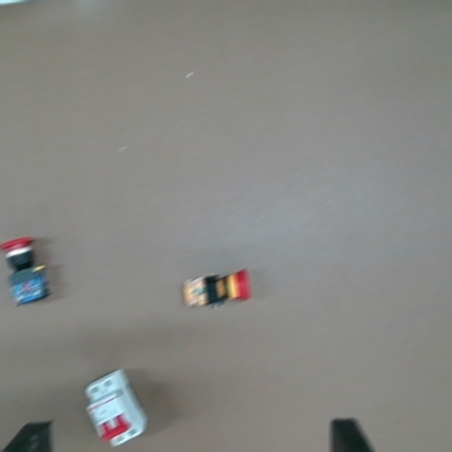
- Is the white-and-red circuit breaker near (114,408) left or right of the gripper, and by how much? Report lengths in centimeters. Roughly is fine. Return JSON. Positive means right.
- {"right_cm": -11}
